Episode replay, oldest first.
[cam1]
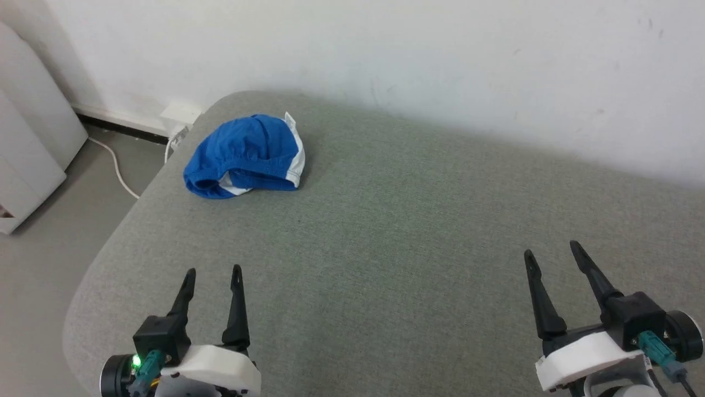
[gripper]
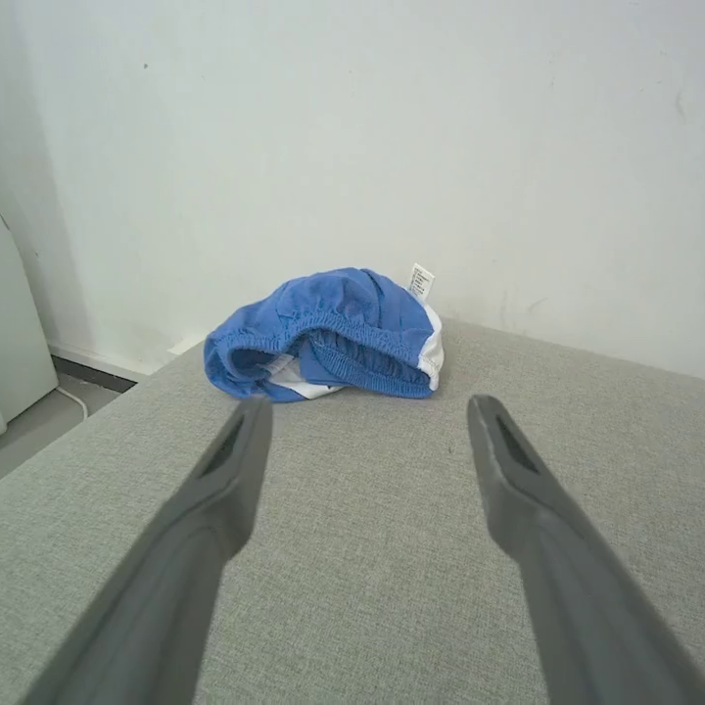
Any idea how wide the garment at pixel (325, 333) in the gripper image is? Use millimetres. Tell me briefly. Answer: About 91 millimeters across.
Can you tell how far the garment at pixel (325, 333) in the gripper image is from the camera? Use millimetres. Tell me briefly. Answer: About 347 millimeters from the camera.
